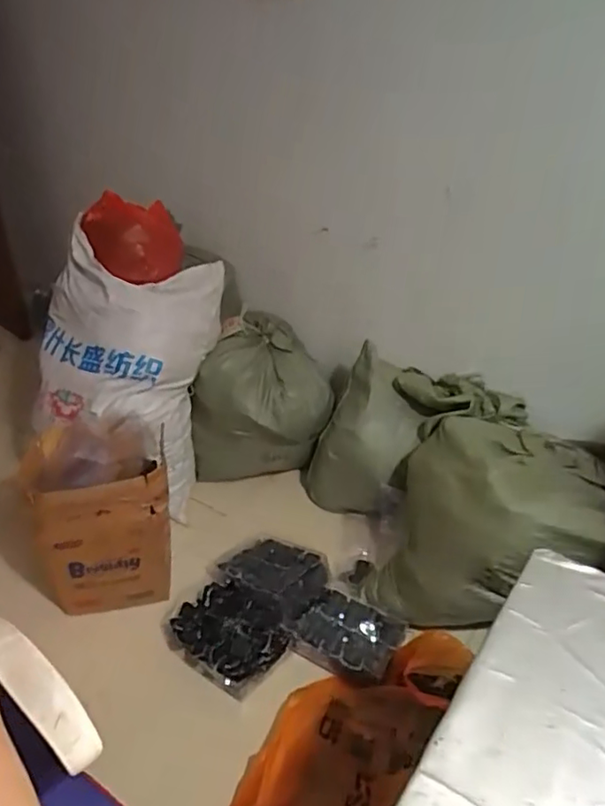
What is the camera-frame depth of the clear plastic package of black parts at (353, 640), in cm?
145.3
